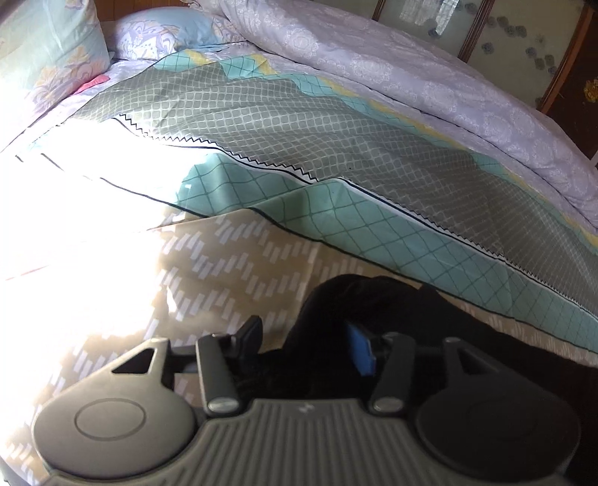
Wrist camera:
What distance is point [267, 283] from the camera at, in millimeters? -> 200 millimeters
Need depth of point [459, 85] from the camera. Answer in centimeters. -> 59.3 centimeters
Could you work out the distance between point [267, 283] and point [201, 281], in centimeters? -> 4.8 centimeters
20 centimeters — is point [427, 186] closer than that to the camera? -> no
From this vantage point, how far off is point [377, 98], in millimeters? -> 549 millimeters
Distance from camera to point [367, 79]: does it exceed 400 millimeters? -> yes
